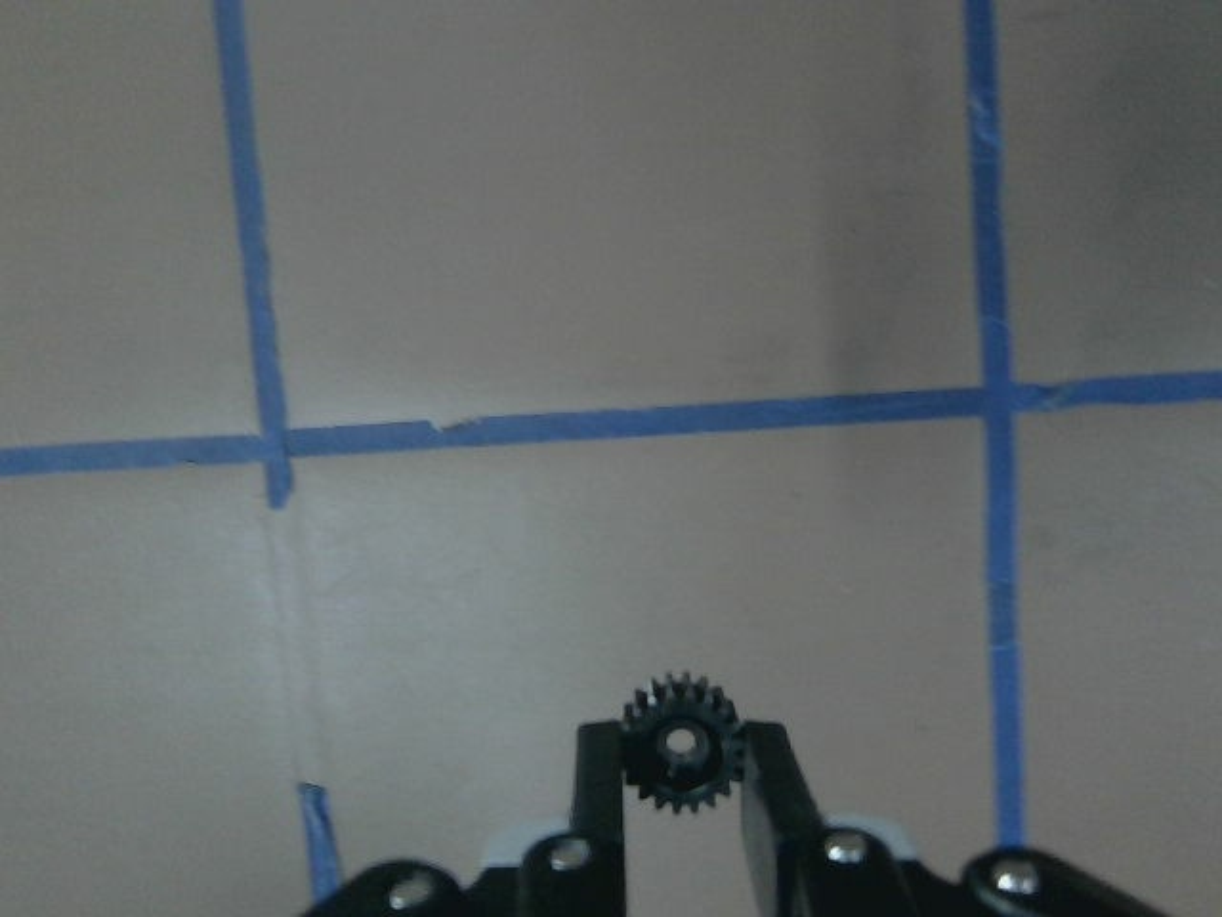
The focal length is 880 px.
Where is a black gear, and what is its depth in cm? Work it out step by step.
Location: (684, 746)
Edges: (679, 679), (687, 805)
Apparent size = sqrt((687 - 679)^2 + (805 - 679)^2) = 126 px
Actual size ≈ 2.1 cm
Distance = focal length * actual size / apparent size = 880 * 2.1 / 126 = 14.7 cm
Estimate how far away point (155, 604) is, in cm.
31.2
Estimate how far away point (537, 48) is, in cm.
28.8
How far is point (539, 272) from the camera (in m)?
0.30
